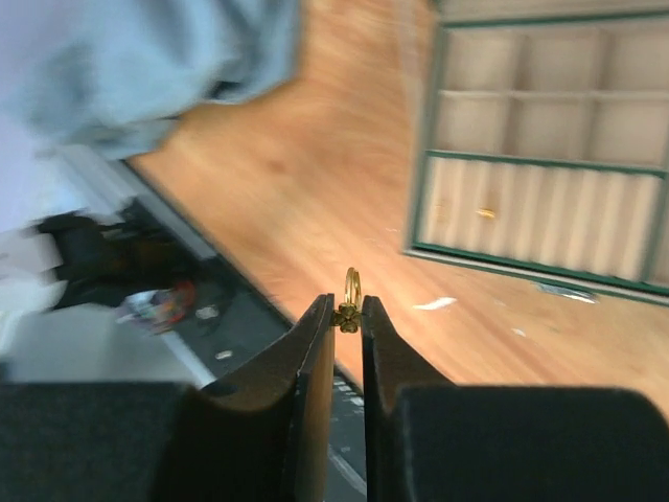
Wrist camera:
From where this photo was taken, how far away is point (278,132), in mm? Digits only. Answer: 463
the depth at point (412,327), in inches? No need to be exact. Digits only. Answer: 16
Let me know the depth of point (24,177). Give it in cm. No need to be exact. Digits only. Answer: 69
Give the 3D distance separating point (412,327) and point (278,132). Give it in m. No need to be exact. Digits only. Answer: 0.24
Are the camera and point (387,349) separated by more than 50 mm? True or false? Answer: True
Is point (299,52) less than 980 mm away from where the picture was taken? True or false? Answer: True
